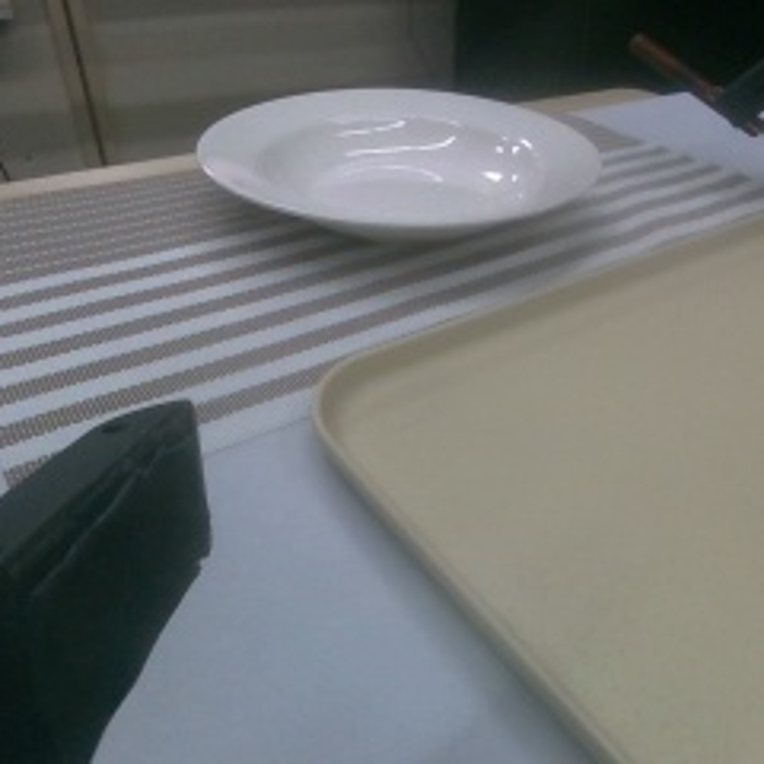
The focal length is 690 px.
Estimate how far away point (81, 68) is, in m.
1.304
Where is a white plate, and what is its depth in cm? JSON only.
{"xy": [399, 167], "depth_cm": 42.5}
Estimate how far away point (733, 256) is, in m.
0.358
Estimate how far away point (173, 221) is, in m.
0.358
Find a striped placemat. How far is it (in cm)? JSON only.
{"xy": [138, 294], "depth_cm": 29.9}
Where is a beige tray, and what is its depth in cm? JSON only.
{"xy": [596, 444], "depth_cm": 23.4}
